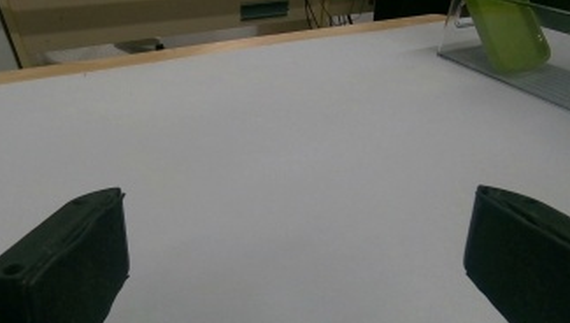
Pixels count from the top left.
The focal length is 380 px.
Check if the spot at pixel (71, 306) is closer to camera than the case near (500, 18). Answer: yes
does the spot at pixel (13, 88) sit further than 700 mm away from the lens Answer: no
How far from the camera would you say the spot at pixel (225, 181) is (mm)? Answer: 239
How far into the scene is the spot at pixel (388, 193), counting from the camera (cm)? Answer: 23.9
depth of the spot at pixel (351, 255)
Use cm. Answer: 19.6
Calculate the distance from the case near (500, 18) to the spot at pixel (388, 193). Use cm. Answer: 26.1
